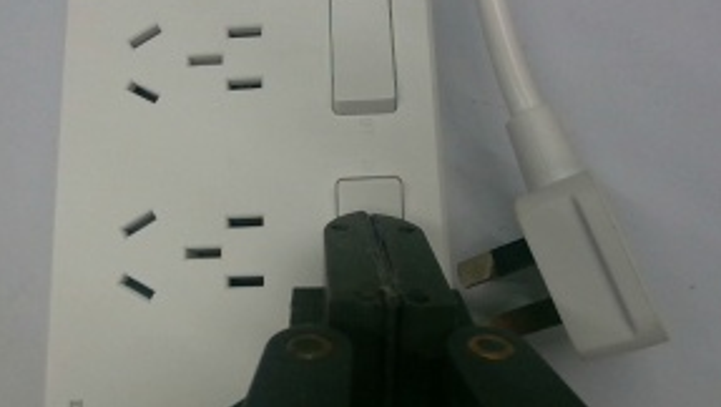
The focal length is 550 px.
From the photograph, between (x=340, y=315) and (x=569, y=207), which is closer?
(x=340, y=315)

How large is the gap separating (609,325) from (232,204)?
0.255 feet

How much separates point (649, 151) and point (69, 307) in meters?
0.143

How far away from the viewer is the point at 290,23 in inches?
4.94

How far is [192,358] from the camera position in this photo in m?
0.109

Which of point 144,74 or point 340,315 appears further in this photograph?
point 144,74

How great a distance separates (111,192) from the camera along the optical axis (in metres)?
0.118

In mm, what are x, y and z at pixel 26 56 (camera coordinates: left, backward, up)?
(97, -152, 42)

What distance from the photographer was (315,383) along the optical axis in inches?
2.43

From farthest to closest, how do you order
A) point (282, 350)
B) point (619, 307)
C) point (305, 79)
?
1. point (305, 79)
2. point (619, 307)
3. point (282, 350)

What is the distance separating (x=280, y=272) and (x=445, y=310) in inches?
1.94

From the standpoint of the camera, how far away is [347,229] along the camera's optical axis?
0.091m

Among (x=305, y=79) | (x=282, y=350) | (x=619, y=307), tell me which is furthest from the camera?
(x=305, y=79)

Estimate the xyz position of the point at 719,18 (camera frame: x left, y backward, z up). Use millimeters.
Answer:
(-93, -151, 48)

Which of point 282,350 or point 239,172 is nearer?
point 282,350

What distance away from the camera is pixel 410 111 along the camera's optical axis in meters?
0.120

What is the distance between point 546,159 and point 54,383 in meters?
0.113

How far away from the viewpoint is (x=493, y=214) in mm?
139

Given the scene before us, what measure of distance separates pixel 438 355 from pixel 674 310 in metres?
0.089

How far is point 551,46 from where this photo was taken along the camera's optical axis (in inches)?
5.89

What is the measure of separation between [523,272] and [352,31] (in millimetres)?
70

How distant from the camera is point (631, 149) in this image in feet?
0.469

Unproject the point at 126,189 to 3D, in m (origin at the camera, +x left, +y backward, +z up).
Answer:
(0.052, -0.118, 0.003)
